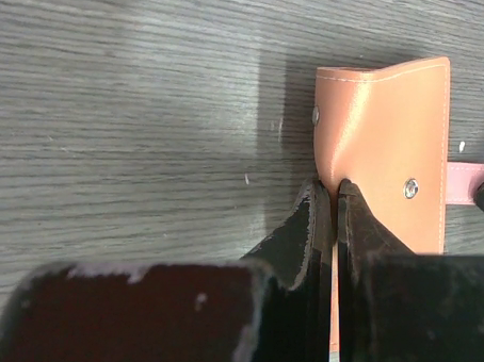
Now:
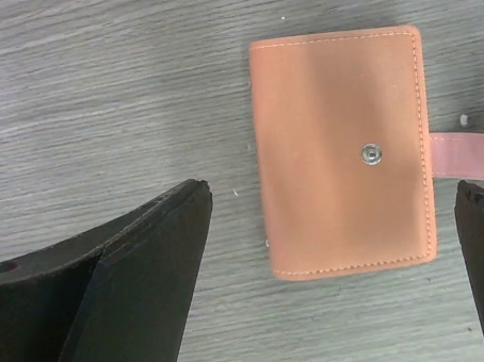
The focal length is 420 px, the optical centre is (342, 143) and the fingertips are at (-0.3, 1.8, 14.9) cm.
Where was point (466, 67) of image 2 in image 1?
[474, 100]
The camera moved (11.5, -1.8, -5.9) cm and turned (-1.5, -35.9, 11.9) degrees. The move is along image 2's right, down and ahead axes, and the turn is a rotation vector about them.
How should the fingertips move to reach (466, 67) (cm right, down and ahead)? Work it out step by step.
Same point in image 1: (474, 100)
Lens distortion: small
Without the rotation = (474, 100) rotated by (1.5, 35.9, -11.9) degrees = (880, -20)
Shift in x = 880 - 466 = 414 px
Pixels from centre = 880 - 342 = 538 px
Depth = (focal length · move right - pixels from centre · move ahead) / shift = (420 · 11.5 - 538 · (-5.9)) / 414 = (4830 - (-3174.2)) / 414 = 8004.2 / 414 = 19.3 cm
Right of the camera = (x - centre x) · depth / focal length = (466 - 342) · 19.3 / 420 = 5.7 cm
Down from the camera = (y - centre y) · depth / focal length = (67 - 143) · 19.3 / 420 = -3.5 cm
From the fingertips = (right, down, depth) - fingertips = (5.7, -3.5, 19.3) - (-0.3, 1.8, 14.9) = (6.0, -5.3, 4.4) cm
Is that point where the fingertips would close? no
